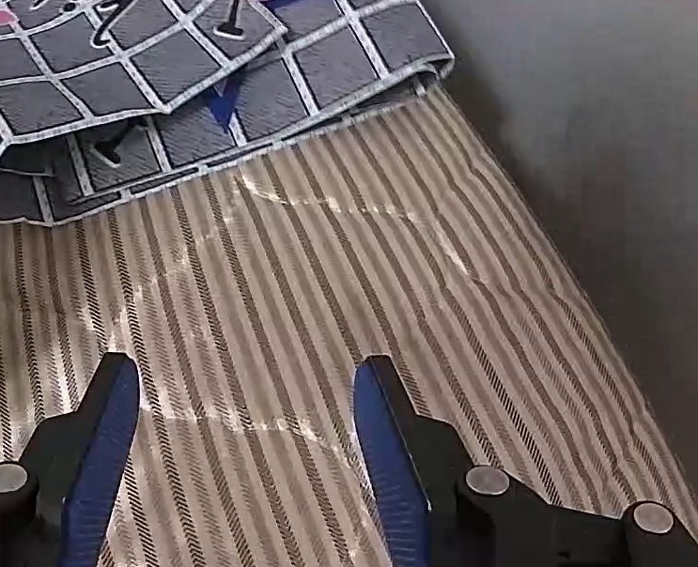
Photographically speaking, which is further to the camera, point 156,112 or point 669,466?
point 156,112

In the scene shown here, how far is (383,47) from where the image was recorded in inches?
10.45

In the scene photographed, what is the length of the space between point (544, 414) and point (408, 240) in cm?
9.5

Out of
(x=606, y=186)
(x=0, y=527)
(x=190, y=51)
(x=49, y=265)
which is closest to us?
(x=0, y=527)

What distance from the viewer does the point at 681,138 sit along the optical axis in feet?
0.927

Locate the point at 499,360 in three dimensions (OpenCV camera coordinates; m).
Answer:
(0.061, 0.032, 0.228)

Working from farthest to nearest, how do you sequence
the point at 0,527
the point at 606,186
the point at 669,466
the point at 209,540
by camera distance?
the point at 606,186 > the point at 669,466 > the point at 209,540 > the point at 0,527

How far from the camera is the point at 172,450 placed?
0.654 feet

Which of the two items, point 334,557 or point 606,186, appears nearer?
point 334,557

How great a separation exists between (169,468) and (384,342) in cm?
9.5

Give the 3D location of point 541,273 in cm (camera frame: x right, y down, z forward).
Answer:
(8.7, -0.3, 25.1)

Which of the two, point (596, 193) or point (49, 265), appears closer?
point (49, 265)

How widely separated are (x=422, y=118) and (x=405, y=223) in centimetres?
6.8

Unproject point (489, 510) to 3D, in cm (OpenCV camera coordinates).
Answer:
(2.0, 3.1, 7.5)

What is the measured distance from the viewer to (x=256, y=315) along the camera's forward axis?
0.230m

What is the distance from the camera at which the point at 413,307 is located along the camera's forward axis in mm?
238

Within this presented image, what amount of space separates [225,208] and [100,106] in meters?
0.073

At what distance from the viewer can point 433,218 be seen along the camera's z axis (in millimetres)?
262

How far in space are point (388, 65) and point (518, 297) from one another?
0.404 feet

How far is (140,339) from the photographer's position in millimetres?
220

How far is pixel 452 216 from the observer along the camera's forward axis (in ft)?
0.860

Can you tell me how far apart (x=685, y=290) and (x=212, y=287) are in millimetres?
280

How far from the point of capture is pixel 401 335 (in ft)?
0.759
